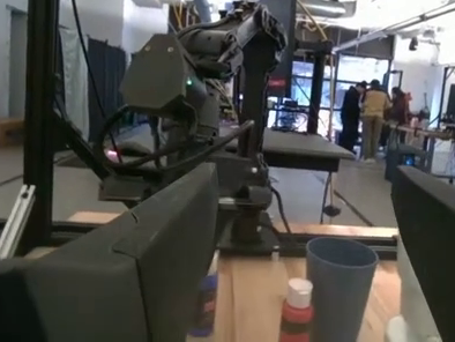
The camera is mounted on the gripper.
Compared with the right side of the image, does the left side show less or more of the small bottle at (296, 306)? Answer: Less.
In a list sorted by decreasing x-coordinate, would an object exactly at the image centre come after or before the small bottle at (296, 306)? Answer: After.
